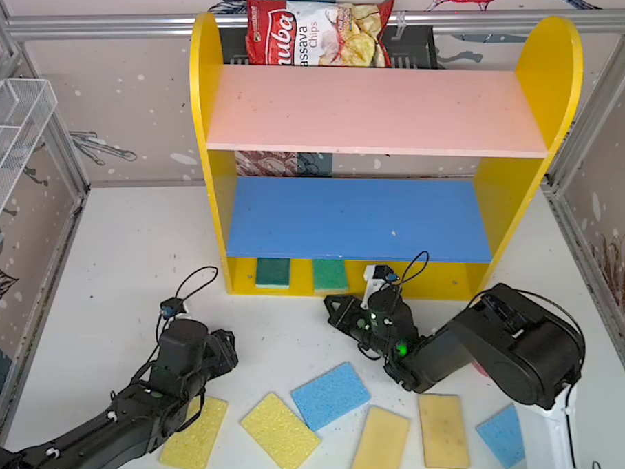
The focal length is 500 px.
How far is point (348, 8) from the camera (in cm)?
86.3
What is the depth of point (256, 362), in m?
0.932
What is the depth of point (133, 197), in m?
1.232
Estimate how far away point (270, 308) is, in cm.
100.8
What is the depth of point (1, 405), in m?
0.939
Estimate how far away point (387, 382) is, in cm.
91.0
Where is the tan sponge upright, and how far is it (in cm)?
(442, 436), 83.7 cm
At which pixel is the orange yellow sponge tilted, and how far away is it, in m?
(378, 460), 0.816 m
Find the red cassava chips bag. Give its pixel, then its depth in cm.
(282, 32), 87.6 cm
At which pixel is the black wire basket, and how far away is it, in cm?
(405, 46), 92.8 cm
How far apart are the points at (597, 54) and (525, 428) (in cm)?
79.5
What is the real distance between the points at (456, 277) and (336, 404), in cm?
37.8
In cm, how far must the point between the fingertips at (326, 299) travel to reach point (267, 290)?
12.3
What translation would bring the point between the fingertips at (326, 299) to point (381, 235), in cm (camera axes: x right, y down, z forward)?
10.1, -13.0, -5.2
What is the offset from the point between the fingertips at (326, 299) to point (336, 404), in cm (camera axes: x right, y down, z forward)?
0.8, 16.1, -13.2
